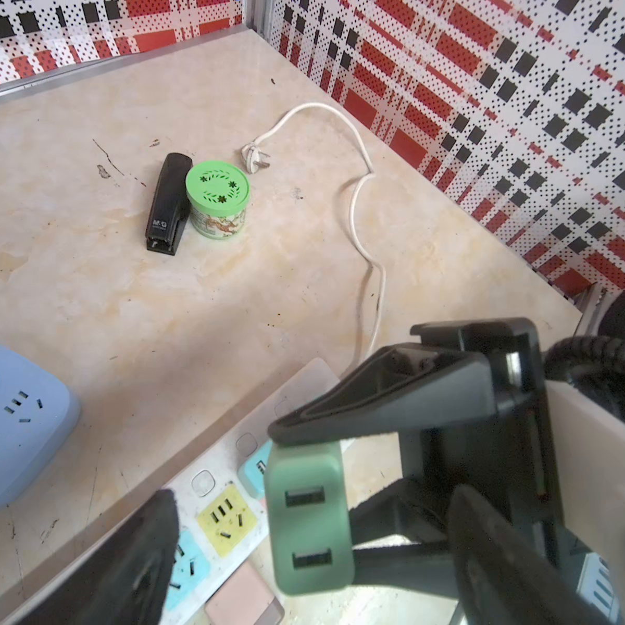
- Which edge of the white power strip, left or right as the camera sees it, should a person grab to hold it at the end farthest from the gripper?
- left
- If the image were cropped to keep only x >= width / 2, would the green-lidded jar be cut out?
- yes
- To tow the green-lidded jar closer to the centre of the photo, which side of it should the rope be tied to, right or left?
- right
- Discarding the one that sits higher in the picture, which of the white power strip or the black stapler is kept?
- the white power strip
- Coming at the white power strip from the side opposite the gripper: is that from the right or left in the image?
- left
